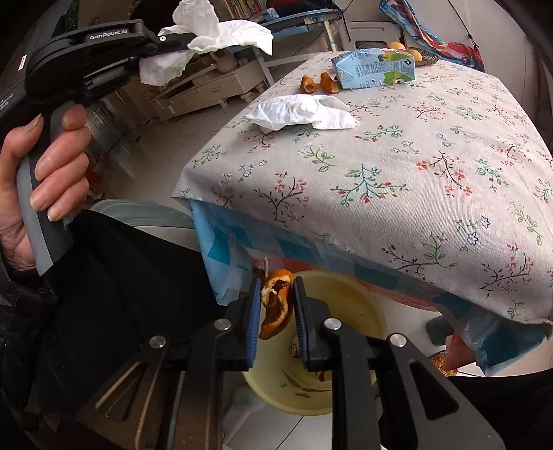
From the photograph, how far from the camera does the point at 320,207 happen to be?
158mm

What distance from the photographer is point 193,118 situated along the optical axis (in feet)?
5.944

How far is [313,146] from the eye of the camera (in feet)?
0.635

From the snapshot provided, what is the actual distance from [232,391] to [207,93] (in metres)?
2.020

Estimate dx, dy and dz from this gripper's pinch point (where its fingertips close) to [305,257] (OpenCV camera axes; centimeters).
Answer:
(3.7, -0.3, 15.1)

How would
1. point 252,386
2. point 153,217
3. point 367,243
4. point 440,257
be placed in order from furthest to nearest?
point 153,217, point 252,386, point 367,243, point 440,257

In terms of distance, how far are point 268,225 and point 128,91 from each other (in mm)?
4078

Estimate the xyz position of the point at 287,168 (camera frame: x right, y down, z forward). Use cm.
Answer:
(1.0, -5.7, 18.4)

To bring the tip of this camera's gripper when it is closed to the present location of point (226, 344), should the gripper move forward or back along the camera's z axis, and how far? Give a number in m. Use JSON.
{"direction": "back", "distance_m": 0.060}

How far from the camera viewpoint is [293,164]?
0.605ft

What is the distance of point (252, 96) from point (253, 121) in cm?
157.8

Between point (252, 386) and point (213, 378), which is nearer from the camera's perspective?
point (213, 378)

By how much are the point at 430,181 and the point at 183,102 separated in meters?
2.338

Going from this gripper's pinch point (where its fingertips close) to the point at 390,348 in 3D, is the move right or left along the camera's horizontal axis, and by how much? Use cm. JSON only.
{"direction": "right", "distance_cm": 4.0}

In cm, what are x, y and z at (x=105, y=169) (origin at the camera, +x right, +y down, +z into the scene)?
(-303.0, -111.9, 273.4)

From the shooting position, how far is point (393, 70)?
8.19 inches

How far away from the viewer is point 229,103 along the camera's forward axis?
1.631 meters

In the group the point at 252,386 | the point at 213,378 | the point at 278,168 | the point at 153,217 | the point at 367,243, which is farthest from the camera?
the point at 153,217

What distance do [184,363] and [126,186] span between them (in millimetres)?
2216

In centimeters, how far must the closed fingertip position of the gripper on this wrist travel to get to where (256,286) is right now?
2.7

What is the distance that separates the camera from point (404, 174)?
13.9 cm

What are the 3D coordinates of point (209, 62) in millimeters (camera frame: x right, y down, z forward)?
(-543, -1370, 1248)

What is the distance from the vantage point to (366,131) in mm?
184

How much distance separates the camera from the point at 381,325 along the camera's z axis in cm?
23.3

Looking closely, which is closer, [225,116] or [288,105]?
[288,105]

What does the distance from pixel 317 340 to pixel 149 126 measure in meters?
3.771

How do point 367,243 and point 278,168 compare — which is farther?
point 278,168
